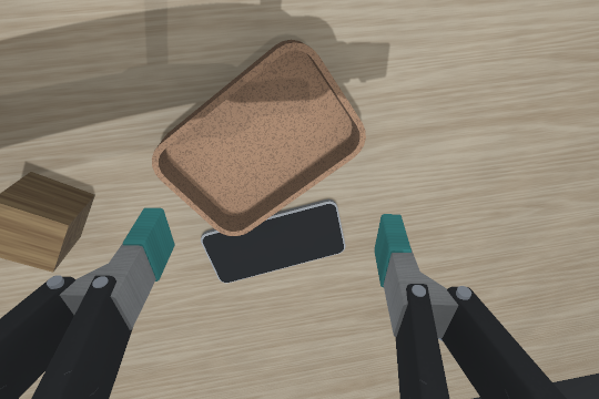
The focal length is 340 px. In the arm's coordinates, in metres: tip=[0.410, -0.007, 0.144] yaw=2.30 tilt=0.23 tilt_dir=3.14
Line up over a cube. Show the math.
Cube: pixel (36, 222)
Going straight down, the gripper lands at: (263, 118)
Gap right in the image ≈ -0.188 m
Gap up in the image ≈ -0.067 m
Image right, in the arm's axes = (cos(yaw), sin(yaw)) = (cos(2.30), sin(2.30)) = (-0.666, 0.746)
Image up, in the arm's axes = (-sin(yaw), cos(yaw)) = (-0.746, -0.666)
Move = gap right × image right + gap up × image up = -0.188 × (-0.666, 0.746) + (-0.067) × (-0.746, -0.666) = (0.175, -0.096) m
Goal = tip + move = (0.410, -0.007) + (0.175, -0.096) = (0.585, -0.103) m
Length of the move = √(0.175² + (-0.096)²) = 0.200 m
Lined up before the move (within 0.02 m)? 0.200 ≥ 0.02, so no
